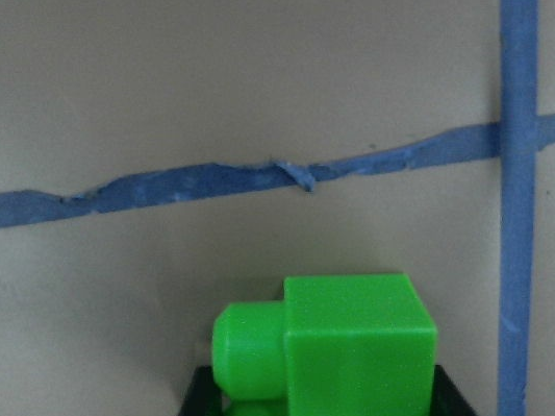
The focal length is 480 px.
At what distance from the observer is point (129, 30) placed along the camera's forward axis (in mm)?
125

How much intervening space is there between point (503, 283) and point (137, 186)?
115mm

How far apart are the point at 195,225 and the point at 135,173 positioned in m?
0.022

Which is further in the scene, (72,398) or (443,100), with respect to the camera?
(72,398)

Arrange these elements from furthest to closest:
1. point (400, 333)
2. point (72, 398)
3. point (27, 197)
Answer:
point (72, 398) > point (27, 197) > point (400, 333)

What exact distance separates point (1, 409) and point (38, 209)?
0.250 ft

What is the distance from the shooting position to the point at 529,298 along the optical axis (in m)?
0.153

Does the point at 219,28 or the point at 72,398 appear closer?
the point at 219,28

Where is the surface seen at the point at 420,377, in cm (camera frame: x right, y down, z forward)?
(3.6, 4.3, 12.1)

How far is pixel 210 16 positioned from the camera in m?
0.124

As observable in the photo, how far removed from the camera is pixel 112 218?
142 mm

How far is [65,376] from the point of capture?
16.0 centimetres

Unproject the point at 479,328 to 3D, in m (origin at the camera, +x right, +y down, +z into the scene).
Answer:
(0.066, 0.039, 0.156)

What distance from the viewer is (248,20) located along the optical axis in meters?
0.125

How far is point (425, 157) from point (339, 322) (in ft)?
0.173

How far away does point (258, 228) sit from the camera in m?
0.143

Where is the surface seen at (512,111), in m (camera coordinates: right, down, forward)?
(0.065, -0.027, 0.133)

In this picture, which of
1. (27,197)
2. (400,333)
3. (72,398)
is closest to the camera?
(400,333)

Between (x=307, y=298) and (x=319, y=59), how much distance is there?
6.4 centimetres

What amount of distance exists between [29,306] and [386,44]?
13.1cm

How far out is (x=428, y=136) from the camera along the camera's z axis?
0.443 ft

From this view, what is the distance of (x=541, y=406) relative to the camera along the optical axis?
0.167 metres
